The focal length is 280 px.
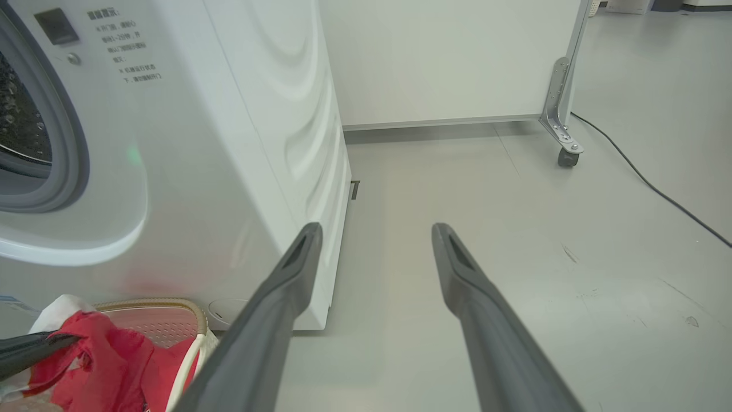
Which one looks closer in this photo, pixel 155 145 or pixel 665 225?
pixel 155 145

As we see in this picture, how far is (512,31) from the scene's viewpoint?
1.967 ft

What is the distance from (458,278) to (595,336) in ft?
1.459

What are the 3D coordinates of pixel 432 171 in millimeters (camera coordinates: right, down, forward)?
(169, -86, 699)

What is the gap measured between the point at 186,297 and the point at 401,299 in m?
0.303

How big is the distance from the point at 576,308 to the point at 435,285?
0.205 m

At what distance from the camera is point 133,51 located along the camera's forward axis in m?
0.155

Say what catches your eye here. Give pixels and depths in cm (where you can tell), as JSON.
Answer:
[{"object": "washing machine", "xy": [239, 149], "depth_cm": 21.1}, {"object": "dark cable", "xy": [665, 197]}]

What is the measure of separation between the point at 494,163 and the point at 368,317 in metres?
0.493

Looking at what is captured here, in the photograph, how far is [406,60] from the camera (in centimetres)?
65.7

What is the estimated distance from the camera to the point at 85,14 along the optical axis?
5.60 inches

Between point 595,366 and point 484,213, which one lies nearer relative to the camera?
point 595,366

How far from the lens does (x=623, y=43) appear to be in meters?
1.249

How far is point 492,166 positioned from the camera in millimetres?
683

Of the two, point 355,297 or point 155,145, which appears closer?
point 155,145

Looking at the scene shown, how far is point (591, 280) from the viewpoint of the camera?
17.10 inches

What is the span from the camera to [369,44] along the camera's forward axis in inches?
25.07

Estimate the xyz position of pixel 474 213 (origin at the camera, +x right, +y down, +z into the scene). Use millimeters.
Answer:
(227, 16, 575)
